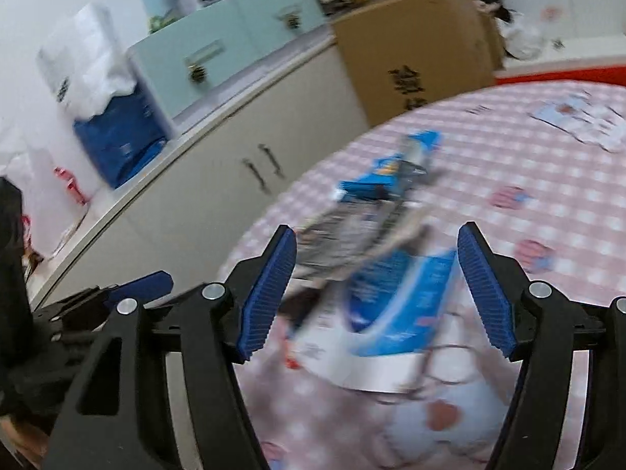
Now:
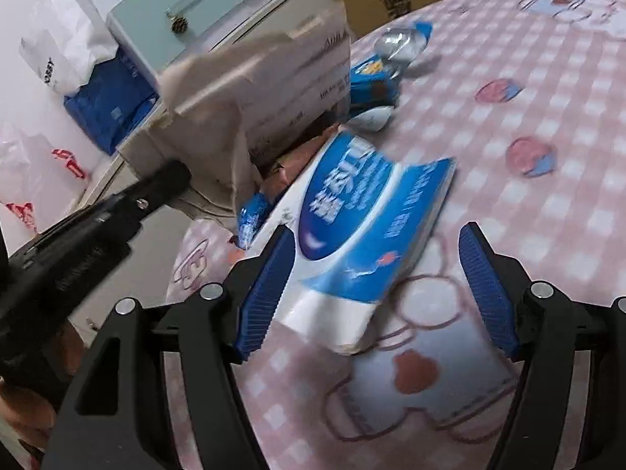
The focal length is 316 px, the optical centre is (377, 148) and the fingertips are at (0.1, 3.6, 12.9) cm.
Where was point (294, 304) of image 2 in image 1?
[340, 365]
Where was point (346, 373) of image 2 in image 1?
[384, 418]
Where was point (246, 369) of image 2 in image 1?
[288, 418]
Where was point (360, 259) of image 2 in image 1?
[394, 328]
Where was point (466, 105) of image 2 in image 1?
[480, 208]
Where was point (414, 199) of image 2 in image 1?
[438, 280]
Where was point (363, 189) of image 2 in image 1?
[394, 277]
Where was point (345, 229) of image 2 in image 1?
[381, 306]
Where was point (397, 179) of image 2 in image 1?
[422, 269]
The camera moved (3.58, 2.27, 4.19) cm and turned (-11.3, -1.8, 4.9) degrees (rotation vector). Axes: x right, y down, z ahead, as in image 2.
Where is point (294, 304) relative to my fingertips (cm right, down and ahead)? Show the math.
Same point in image 1: (340, 365)
Lens distortion: too large to triangulate
Depth: about 13.5 cm
Right of the camera: about -4.0 cm
Down from the camera: about 7.5 cm
Offset = (right, down, depth) - fingertips = (-4.0, 7.5, 13.5) - (0.1, 3.6, 12.9) = (-4.1, 3.9, 0.6) cm
Between the fingers? no
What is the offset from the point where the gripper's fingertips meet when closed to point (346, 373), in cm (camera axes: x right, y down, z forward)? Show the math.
Same point in image 1: (384, 418)
Lens distortion: too large to triangulate
Depth: about 11.8 cm
Right of the camera: about -1.4 cm
Down from the camera: about 10.4 cm
Offset = (right, down, depth) - fingertips = (-1.4, 10.4, 11.8) - (0.1, 3.6, 12.9) = (-1.5, 6.8, -1.1) cm
Between the fingers? no
